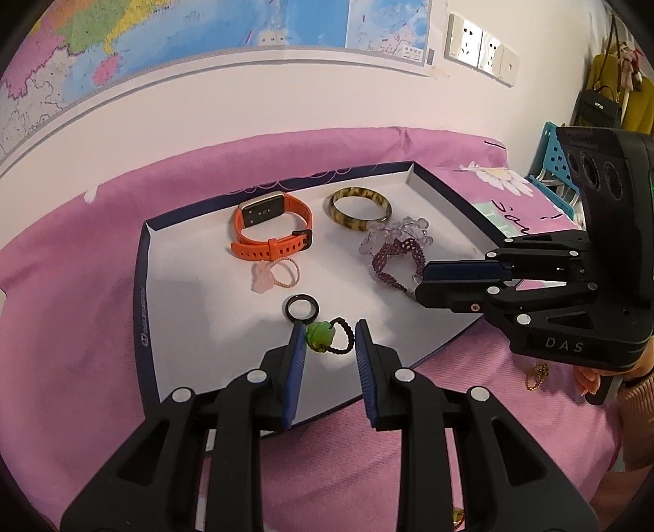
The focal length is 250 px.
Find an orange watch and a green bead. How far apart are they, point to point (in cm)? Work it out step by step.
Orange watch: pixel (260, 209), depth ≈ 20.9 cm
Green bead: pixel (321, 333), depth ≈ 11.8 cm
Offset across the image ≈ 9.8 cm
Depth offset = 20.9 - 11.8 = 9.1 cm
Total distance = sqrt(offset across the image^2 + depth offset^2) = sqrt(9.8^2 + 9.1^2) = 13.4 cm
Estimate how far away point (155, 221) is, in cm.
17.8
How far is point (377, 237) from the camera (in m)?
0.20
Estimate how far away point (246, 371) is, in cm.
13.4
